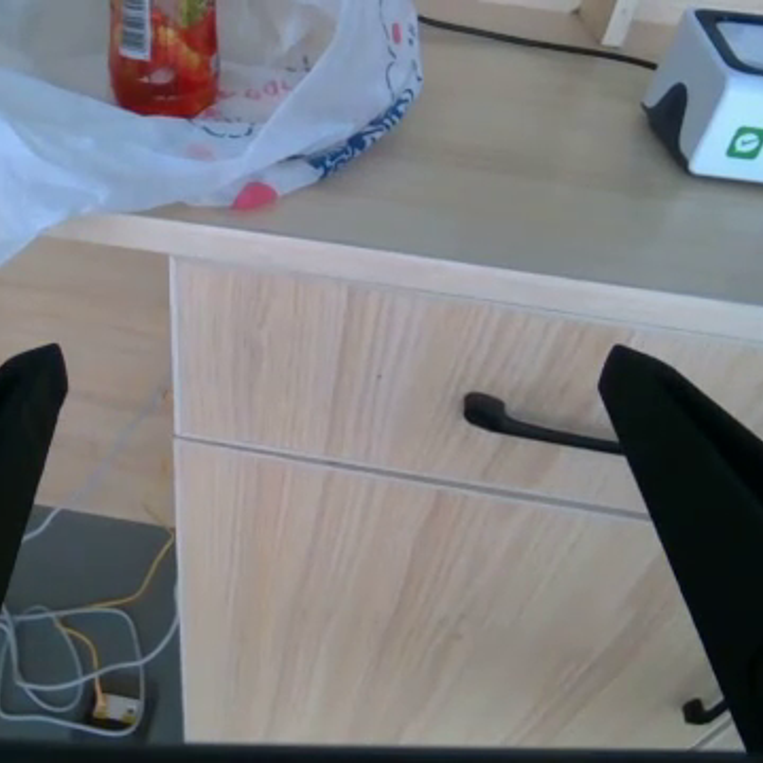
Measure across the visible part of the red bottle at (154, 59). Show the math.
Real span ≈ 5.7 cm
Edge pixels: (109, 59), (213, 59)
Span in the image = 213 - 109 = 104 px
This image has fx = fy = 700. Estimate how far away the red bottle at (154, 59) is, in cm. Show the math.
Depth = focal length · real span / span in the image = 700 · 5.7 / 104 = 38.4 cm
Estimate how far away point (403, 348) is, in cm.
34.6
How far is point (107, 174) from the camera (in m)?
0.27
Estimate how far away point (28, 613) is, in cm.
113.3
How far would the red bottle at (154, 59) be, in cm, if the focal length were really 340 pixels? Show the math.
Depth = focal length · real span / span in the image = 340 · 5.7 / 104 = 18.6 cm
